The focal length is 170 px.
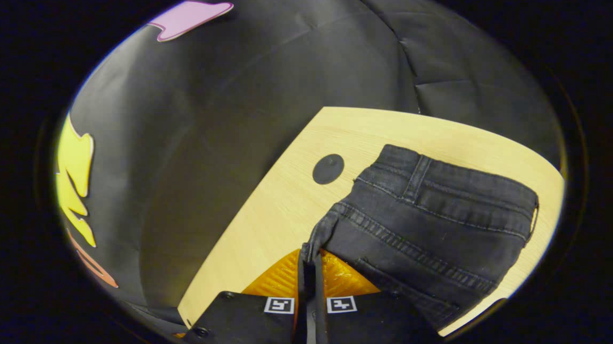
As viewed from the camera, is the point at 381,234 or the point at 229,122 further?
the point at 229,122

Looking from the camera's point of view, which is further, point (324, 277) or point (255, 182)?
point (255, 182)

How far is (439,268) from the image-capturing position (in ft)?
0.27

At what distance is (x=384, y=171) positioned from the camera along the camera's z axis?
16.6 centimetres

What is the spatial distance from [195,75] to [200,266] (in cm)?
52.9

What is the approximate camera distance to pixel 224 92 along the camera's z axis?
249 millimetres

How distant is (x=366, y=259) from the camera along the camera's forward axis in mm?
120

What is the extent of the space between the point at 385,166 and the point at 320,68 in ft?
1.07

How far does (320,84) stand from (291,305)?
43.5 centimetres

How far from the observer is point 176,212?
261 mm

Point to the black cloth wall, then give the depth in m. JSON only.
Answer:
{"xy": [265, 80], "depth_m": 0.289}

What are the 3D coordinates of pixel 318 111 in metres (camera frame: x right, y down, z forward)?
(0.028, -0.168, 0.393)

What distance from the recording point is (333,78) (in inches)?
14.20

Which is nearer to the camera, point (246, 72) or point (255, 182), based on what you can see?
point (246, 72)

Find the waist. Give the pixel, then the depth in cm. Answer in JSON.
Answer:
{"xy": [445, 190], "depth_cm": 11.6}

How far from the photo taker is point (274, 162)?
1.251 feet

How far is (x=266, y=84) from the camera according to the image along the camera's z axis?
11.57 inches

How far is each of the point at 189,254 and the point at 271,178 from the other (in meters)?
0.32

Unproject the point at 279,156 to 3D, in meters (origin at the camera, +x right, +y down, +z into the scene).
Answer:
(-0.060, -0.041, 0.383)
